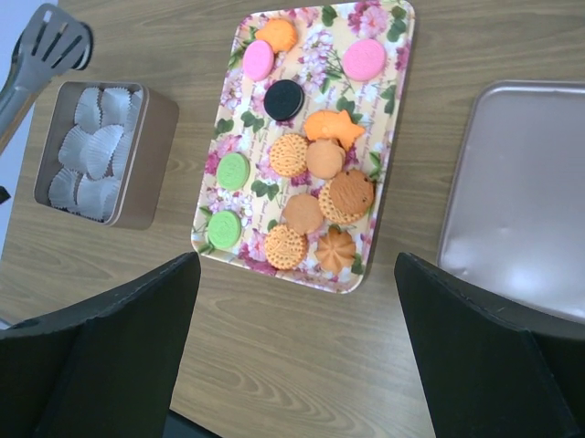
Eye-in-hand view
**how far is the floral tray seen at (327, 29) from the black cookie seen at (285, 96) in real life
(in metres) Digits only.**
0.088

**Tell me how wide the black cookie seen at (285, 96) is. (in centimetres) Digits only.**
4.6

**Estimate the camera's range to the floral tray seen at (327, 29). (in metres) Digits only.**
0.393

